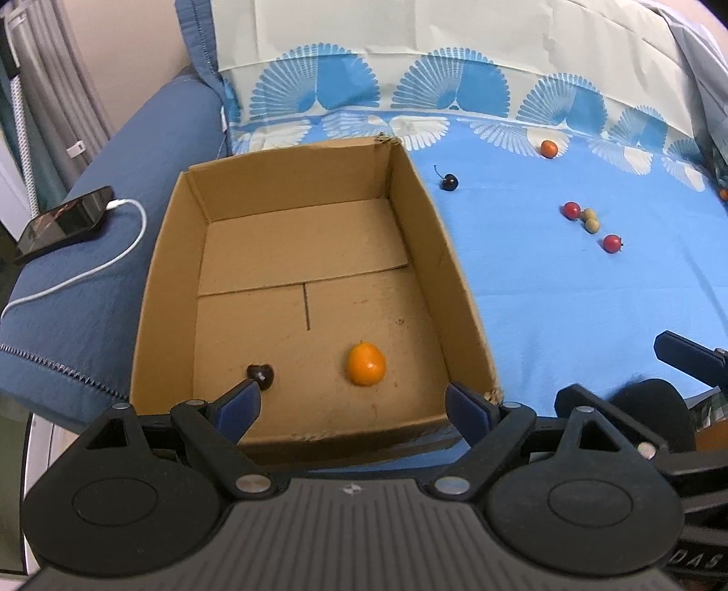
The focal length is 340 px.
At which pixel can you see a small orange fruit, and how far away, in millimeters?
(549, 148), 560 millimeters

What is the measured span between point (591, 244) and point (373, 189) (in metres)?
0.37

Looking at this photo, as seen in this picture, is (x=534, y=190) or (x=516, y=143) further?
(x=516, y=143)

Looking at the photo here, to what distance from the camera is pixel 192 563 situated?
36 mm

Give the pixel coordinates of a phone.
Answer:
(64, 222)

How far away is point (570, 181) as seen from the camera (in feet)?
1.77

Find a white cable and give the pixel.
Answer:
(114, 258)

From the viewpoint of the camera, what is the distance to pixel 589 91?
1.801ft

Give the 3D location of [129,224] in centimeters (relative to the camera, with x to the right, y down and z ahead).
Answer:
(-25.3, -8.9, 31.2)

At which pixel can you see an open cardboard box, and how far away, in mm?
(164, 254), 316 mm

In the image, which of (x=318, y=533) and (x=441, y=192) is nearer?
(x=318, y=533)

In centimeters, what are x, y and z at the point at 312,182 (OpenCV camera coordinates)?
(-5.7, -16.4, 43.6)

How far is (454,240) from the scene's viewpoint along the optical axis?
0.47 metres

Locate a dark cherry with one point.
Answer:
[260,374]

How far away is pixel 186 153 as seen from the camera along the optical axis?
44.5 centimetres

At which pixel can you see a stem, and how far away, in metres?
(437, 172), 0.549 metres

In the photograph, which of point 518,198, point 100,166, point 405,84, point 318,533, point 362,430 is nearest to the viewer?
point 318,533

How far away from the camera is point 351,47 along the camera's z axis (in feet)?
1.75

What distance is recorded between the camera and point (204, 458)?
0.07 metres

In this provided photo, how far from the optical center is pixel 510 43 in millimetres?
508

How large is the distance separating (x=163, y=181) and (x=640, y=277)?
75.0 centimetres

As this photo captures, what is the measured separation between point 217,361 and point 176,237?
5.96 inches

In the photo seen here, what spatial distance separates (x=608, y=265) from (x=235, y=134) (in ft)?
2.51
